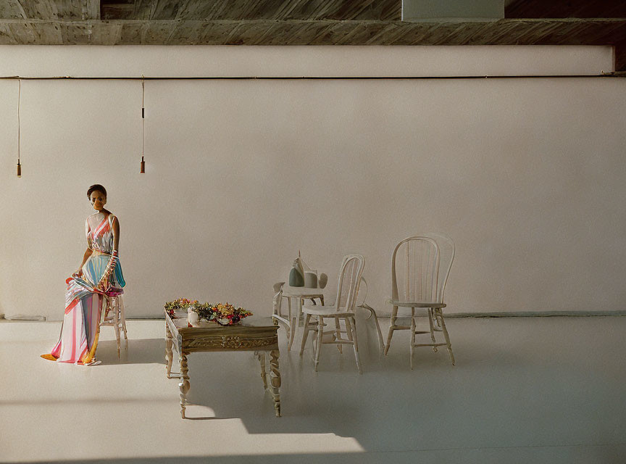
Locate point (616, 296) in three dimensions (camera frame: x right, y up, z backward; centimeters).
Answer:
(401, -85, -852)

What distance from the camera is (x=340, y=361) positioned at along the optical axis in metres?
5.63

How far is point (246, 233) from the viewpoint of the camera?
8219 millimetres

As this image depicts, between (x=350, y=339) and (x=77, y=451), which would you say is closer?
(x=77, y=451)

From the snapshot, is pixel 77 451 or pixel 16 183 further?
pixel 16 183

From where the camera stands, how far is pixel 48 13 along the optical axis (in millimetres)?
6508

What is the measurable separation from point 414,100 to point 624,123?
281 centimetres

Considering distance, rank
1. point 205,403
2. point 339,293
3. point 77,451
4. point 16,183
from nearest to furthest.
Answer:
1. point 77,451
2. point 205,403
3. point 339,293
4. point 16,183

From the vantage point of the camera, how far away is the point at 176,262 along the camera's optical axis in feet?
26.8

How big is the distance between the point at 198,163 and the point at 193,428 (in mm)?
4927

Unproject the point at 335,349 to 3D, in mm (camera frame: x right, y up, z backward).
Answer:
(219, -1131, -6191)

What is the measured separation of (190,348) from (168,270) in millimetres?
4462

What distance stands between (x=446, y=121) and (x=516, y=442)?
552 cm

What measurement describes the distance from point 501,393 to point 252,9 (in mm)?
4312

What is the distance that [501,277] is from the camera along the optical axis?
8.43 meters

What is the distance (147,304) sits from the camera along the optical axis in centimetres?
812

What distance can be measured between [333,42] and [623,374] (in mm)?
5140

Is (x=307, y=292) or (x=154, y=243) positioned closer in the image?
(x=307, y=292)

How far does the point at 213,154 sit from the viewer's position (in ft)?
26.7

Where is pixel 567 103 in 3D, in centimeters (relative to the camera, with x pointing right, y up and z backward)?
(333, 168, -844)

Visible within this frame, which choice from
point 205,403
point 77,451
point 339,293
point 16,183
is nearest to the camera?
point 77,451

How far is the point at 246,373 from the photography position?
5184 millimetres

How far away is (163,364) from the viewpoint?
17.8ft
